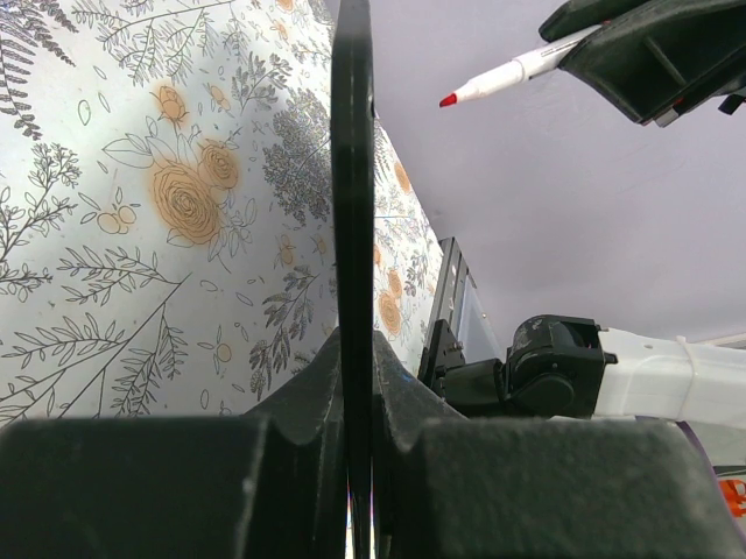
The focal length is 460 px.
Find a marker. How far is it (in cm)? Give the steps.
Position in the image: (544, 58)
Endpoints: (440, 104), (575, 45)
Span in pixels = sqrt((575 - 440)^2 + (104 - 45)^2) = 147 px
Actual span ≈ 5.6 cm
Distance = focal length * actual span / span in pixels = 460 * 5.6 / 147 = 17.5 cm
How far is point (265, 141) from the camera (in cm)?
30.8
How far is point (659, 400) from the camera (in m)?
0.349
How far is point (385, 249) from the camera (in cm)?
44.2
